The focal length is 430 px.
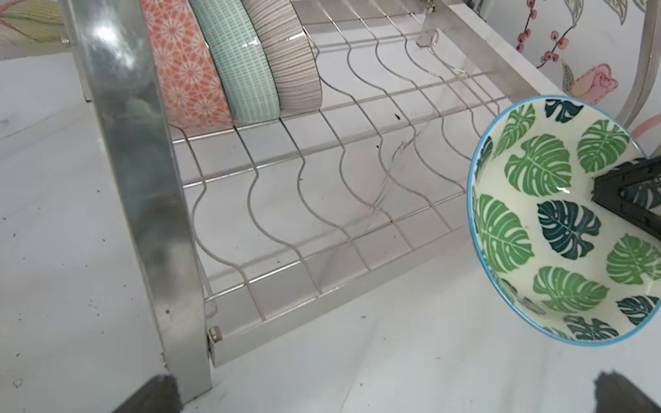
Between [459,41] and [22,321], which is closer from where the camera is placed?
[22,321]

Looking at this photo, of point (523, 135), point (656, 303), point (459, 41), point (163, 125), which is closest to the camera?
point (163, 125)

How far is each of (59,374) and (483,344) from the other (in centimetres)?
27.3

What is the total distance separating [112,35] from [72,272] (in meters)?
0.220

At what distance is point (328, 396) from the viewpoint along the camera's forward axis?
293 mm

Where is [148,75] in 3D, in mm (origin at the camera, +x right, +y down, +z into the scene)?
(-59, -42, 149)

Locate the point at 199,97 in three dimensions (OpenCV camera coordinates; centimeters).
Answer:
(-8.6, -7.0, 30.0)

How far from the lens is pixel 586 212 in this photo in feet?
0.828

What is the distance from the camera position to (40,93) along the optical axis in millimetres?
400

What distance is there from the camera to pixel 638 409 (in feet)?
0.256

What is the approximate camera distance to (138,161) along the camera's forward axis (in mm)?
157

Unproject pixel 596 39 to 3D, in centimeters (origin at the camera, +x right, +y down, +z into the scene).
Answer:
(38.6, -22.6, 55.9)

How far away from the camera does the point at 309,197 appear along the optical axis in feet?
1.245

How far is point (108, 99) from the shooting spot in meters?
0.146

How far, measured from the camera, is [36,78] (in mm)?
410

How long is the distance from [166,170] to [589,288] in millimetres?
226

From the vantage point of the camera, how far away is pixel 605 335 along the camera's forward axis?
0.206m

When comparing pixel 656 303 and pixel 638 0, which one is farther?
pixel 638 0

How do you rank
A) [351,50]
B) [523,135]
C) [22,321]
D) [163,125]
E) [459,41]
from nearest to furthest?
[163,125] → [523,135] → [22,321] → [351,50] → [459,41]

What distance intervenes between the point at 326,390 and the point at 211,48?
0.743 ft

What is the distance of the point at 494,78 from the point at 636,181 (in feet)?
0.876

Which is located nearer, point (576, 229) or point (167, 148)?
point (167, 148)

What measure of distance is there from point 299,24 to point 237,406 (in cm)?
23.9
